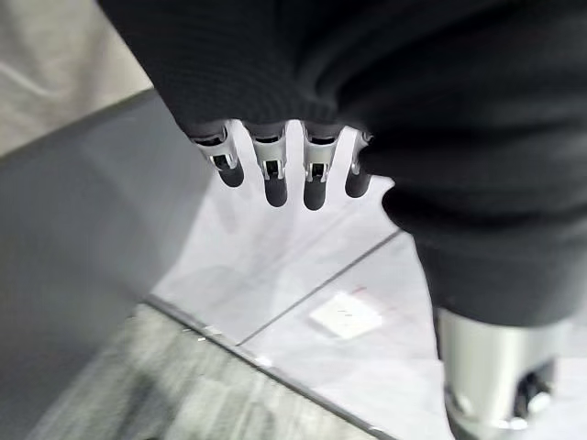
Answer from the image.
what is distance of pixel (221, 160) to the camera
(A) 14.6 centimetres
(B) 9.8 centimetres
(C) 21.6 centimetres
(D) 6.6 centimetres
(A) 14.6 centimetres
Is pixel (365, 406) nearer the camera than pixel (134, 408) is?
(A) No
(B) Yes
(A) No
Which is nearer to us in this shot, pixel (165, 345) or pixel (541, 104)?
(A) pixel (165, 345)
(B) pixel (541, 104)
(B) pixel (541, 104)
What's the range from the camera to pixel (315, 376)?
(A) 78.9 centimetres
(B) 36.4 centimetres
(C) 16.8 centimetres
(A) 78.9 centimetres
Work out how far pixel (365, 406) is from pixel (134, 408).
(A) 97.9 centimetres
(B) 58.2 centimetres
(B) 58.2 centimetres
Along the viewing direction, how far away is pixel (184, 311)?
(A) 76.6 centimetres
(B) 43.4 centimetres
(A) 76.6 centimetres
